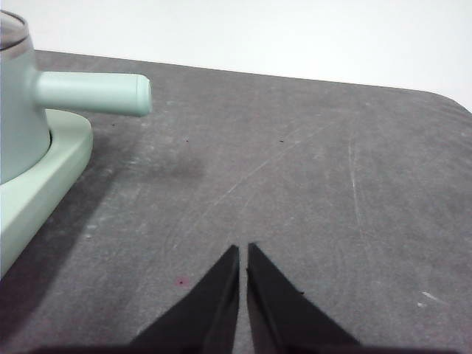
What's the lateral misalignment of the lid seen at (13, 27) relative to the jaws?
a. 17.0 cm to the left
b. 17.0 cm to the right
a.
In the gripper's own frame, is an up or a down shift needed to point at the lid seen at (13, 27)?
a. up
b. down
a.
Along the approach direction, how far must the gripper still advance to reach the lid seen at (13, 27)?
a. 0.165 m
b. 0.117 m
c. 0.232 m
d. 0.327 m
a.
